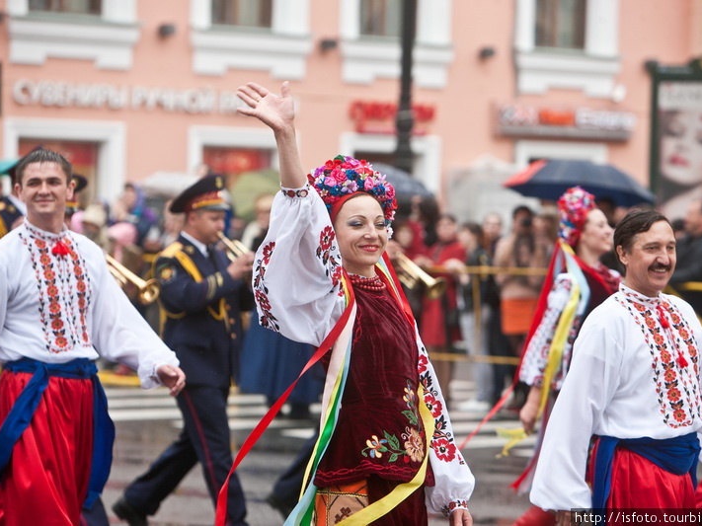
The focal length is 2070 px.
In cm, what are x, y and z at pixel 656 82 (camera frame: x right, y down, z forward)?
(345, -205, 2343)

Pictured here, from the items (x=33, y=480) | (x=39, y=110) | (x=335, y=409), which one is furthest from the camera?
(x=39, y=110)

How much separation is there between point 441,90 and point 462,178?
201 cm

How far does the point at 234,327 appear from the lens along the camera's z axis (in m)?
12.1

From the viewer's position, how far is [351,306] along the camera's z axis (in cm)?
727

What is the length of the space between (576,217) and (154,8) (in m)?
21.5

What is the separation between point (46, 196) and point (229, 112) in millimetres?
23997

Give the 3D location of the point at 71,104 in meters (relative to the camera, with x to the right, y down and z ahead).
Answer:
(-4.24, -2.41, 31.39)

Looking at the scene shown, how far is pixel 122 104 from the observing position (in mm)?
32019

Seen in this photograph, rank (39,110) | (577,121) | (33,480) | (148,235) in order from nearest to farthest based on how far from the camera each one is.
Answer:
(33,480), (148,235), (39,110), (577,121)

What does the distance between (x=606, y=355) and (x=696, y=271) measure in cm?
1060

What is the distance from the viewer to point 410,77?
2336 centimetres

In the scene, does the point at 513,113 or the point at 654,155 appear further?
the point at 513,113

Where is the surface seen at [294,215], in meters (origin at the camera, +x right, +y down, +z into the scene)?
(-0.19, -0.16, 6.87)

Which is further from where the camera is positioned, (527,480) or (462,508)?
(527,480)

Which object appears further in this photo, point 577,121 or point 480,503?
point 577,121

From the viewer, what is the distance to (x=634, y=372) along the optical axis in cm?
779

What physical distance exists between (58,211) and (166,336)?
2650mm

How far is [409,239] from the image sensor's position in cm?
1927

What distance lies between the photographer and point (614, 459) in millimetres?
7845

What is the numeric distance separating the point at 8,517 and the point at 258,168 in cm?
2527

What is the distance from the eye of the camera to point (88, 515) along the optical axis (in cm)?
938

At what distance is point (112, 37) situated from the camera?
31.8 meters
